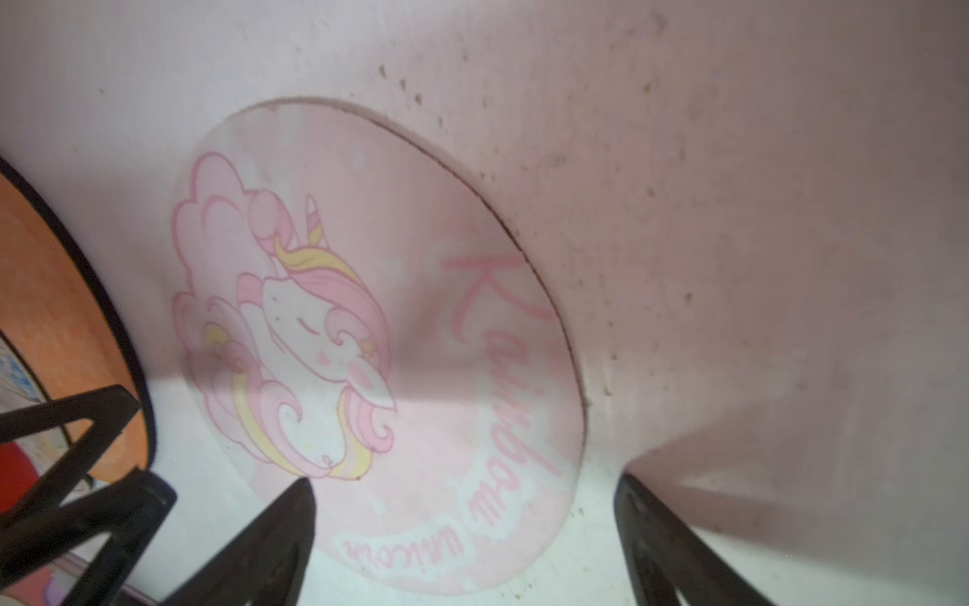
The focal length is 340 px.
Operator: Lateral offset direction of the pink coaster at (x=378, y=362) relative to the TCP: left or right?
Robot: left
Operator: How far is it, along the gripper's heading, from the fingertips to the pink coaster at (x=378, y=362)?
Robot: 0.033 metres
